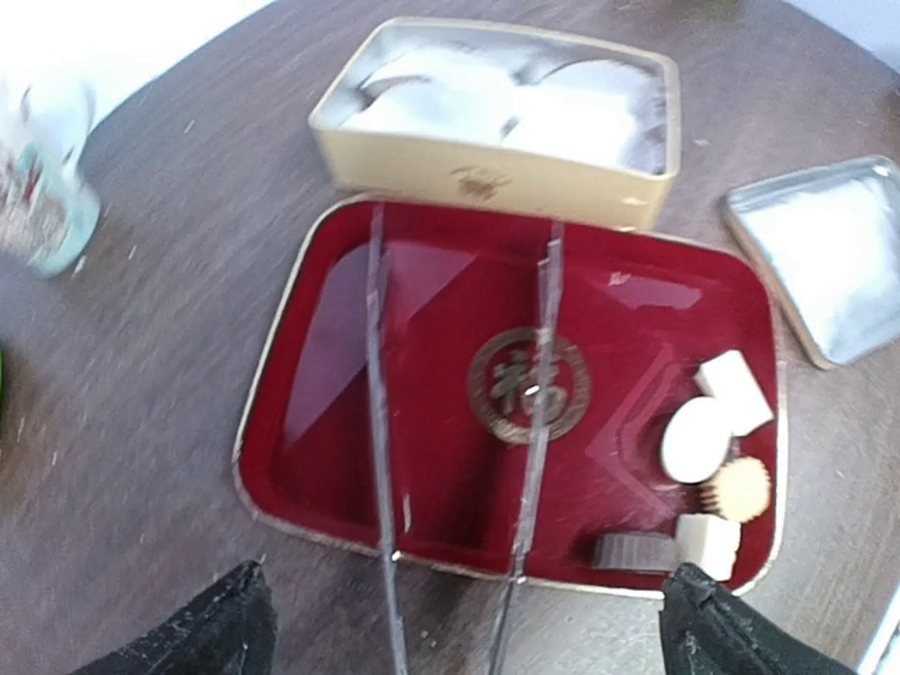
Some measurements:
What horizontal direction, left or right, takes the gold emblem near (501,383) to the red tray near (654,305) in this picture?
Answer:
right
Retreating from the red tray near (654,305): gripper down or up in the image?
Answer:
down
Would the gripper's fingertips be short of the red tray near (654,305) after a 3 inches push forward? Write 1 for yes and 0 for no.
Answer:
1
